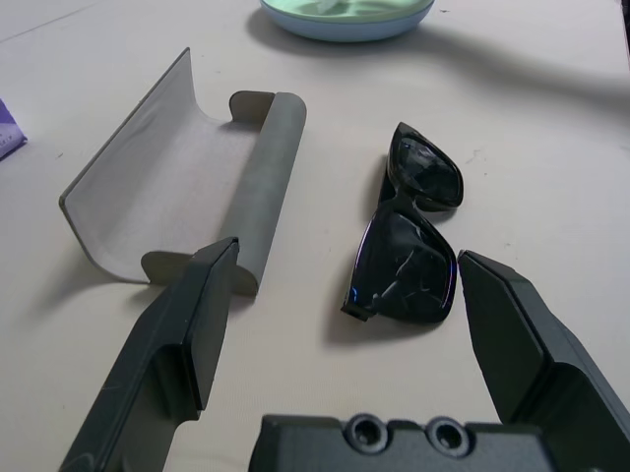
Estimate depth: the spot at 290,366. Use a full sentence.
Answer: The spot at 290,366 is at a depth of 6.8 inches.
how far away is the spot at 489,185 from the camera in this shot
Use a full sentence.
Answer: Relative to the camera, the spot at 489,185 sits at a depth of 9.9 inches.
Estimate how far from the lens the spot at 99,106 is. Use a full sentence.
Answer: From where the picture was taken, the spot at 99,106 is about 12.6 inches away.
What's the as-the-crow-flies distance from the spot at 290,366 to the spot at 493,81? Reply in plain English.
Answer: Straight-line distance, the spot at 290,366 to the spot at 493,81: 12.1 inches.
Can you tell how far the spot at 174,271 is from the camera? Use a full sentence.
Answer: As far as I can tell, the spot at 174,271 is 7.5 inches from the camera.
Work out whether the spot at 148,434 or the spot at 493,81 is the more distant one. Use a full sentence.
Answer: Comparing how far the spot at 148,434 and the spot at 493,81 are from the camera, the farther is the spot at 493,81.
